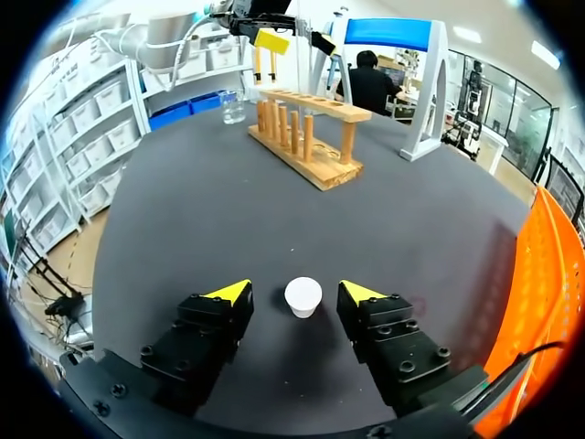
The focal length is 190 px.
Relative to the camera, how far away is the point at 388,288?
12.9 cm

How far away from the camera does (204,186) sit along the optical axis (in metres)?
0.23

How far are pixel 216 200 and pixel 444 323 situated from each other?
0.26 meters

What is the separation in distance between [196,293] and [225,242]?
54 mm

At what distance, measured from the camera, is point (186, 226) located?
18.3cm

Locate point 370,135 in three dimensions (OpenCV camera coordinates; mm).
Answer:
(150, -157, 348)

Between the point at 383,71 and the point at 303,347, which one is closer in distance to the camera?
the point at 303,347

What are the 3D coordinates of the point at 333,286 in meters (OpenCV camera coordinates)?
(0.027, 0.054, 0.135)

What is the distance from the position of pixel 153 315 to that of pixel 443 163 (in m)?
0.47

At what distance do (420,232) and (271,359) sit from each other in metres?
0.17

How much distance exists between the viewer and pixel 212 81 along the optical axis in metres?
1.74

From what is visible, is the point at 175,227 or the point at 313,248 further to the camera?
the point at 175,227

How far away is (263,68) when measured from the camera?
6.215 ft

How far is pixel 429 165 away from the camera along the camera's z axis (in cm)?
26.4

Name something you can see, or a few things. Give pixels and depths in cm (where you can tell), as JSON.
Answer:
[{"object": "glass beaker", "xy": [232, 108]}, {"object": "small white stopper", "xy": [302, 297], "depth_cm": 10.4}]

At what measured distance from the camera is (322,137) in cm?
33.6

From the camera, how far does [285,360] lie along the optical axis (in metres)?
0.10

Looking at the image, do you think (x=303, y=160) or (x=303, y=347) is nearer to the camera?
(x=303, y=347)
